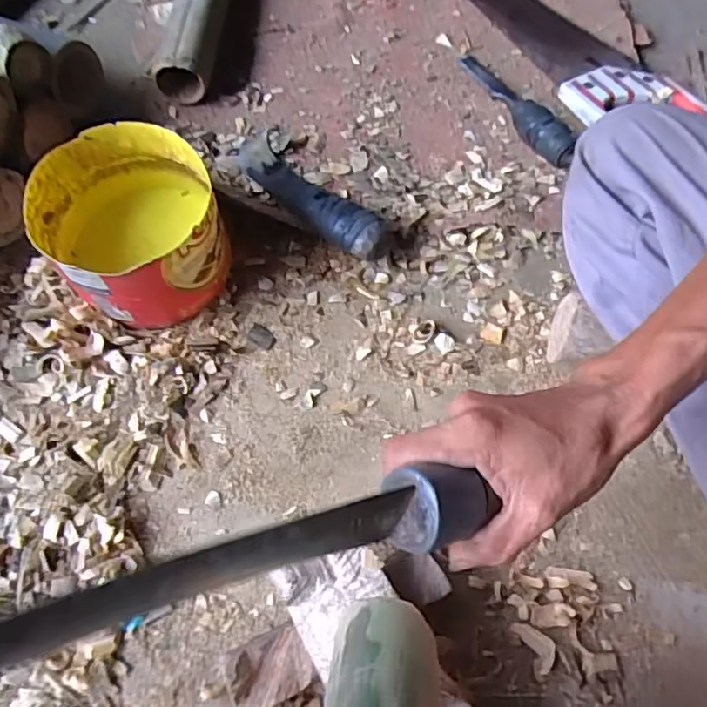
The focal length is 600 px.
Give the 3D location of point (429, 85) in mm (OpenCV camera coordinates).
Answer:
(84, -295, 661)

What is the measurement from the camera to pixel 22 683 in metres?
0.416

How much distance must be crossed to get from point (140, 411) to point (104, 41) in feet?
1.566

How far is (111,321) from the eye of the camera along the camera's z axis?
0.523 m

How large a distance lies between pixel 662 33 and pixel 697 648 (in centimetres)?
65.5

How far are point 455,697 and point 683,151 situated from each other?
1.213ft

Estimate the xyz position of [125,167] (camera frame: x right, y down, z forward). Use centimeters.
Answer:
(-20.9, -17.0, 54.8)

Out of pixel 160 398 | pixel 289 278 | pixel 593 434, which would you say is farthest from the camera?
pixel 289 278

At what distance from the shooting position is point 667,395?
0.966 ft

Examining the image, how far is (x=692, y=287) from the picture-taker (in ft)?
1.031

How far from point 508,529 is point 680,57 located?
0.652 meters

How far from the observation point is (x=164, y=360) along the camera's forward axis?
513mm

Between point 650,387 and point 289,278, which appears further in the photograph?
point 289,278

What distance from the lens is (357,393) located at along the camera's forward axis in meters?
0.519

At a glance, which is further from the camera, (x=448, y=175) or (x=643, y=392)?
(x=448, y=175)

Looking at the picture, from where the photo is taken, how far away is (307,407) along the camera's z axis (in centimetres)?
51.3

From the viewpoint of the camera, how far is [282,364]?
0.530 metres

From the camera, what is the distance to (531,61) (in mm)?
665

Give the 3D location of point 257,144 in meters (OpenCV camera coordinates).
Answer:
(-0.100, -0.217, 0.623)

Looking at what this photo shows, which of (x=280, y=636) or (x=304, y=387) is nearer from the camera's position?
(x=280, y=636)

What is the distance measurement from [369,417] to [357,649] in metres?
0.222

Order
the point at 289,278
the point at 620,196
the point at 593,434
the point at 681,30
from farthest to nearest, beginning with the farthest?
the point at 681,30 > the point at 289,278 > the point at 620,196 > the point at 593,434

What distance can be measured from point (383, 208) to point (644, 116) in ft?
0.831
